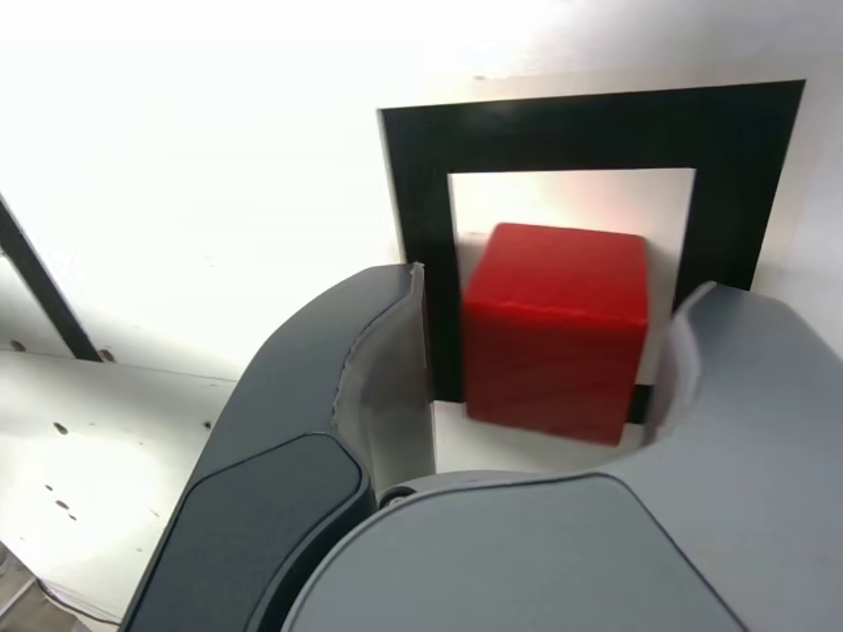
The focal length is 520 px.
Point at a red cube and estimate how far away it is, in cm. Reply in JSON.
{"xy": [555, 302], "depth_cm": 11.2}
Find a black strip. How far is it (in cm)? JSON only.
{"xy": [69, 323], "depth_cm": 24.4}
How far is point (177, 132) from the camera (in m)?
0.16
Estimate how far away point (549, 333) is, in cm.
11.1
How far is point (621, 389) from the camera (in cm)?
11.3
